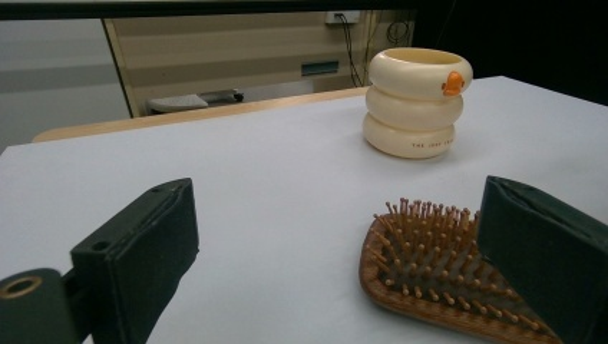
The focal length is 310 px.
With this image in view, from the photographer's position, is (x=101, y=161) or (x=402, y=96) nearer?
(x=402, y=96)

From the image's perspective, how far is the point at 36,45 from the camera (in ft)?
3.54

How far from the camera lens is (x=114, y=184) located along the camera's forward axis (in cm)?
28.9

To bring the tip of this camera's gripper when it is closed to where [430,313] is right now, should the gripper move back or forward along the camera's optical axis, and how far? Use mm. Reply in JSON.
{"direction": "forward", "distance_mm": 53}

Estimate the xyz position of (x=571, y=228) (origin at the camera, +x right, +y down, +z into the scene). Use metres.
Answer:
(0.056, 0.012, 0.065)

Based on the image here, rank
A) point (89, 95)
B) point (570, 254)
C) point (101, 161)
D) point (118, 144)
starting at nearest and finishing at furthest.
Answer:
point (570, 254) < point (101, 161) < point (118, 144) < point (89, 95)

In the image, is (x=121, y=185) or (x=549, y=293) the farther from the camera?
(x=121, y=185)

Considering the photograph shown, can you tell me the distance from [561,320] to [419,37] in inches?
62.37

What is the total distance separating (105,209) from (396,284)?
23.5 centimetres

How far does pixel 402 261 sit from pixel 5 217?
1.003 feet

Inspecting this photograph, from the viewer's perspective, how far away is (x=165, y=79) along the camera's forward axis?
52.86 inches

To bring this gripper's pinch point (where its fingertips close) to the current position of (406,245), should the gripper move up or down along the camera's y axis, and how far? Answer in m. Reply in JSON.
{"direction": "down", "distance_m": 0.036}

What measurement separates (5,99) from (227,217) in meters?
1.37

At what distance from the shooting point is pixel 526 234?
0.245 ft

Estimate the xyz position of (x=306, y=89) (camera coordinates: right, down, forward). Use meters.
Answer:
(0.007, -0.441, 1.662)

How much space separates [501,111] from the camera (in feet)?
1.53

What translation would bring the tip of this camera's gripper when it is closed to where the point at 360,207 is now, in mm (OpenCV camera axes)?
(38, 23, 153)

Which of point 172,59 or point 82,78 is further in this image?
point 172,59

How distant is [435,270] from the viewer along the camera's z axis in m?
0.17

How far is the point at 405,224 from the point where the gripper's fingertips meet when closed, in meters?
0.11

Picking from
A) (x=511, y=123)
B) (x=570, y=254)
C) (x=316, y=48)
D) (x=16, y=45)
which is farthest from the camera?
(x=316, y=48)

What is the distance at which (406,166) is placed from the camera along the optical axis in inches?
12.76

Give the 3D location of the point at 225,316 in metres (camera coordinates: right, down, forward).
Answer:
(-0.046, 0.083, 0.179)

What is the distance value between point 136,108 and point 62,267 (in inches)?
52.06

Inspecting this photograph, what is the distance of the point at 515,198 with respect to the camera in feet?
0.26

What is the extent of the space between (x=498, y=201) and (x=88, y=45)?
1.44 metres

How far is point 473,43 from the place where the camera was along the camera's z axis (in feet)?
4.71
